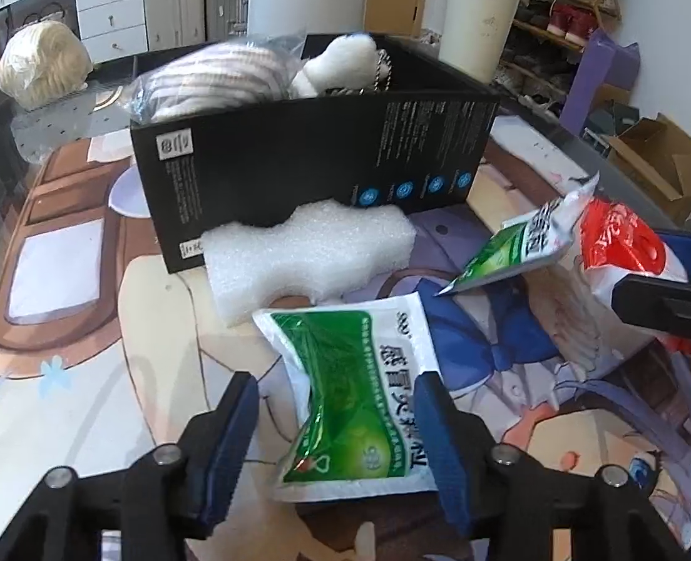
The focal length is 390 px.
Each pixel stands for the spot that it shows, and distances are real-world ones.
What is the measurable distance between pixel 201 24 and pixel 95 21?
1.788 ft

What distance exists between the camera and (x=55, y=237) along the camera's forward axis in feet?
0.56

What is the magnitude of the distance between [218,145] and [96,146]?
0.612 ft

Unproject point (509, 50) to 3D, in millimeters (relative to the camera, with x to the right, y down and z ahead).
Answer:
(788, -1097, 1480)

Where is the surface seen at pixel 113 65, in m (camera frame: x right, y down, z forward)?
(-0.308, -0.289, 0.386)

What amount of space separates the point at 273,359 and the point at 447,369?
0.07 m

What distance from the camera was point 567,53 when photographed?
4.120 ft

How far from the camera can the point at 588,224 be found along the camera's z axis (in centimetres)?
13.0

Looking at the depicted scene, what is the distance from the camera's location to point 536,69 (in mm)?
1362

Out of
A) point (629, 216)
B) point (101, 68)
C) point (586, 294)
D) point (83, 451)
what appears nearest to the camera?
point (83, 451)

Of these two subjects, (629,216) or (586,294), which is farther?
(586,294)

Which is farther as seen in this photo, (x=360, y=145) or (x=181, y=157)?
(x=360, y=145)

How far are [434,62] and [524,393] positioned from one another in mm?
192

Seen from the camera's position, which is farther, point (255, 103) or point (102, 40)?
point (102, 40)

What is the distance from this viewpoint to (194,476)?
6.9 centimetres

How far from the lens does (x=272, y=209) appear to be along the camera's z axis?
0.17m

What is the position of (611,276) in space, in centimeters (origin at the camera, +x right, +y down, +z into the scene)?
(9.7, -0.2, 11.6)

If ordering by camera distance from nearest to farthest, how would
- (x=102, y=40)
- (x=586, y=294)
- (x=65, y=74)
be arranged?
(x=586, y=294) → (x=65, y=74) → (x=102, y=40)

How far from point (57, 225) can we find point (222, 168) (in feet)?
0.42

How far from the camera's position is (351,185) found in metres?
0.18

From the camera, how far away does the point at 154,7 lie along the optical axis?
1.31 metres

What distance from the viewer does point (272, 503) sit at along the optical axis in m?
0.11

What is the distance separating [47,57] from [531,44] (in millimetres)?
1856
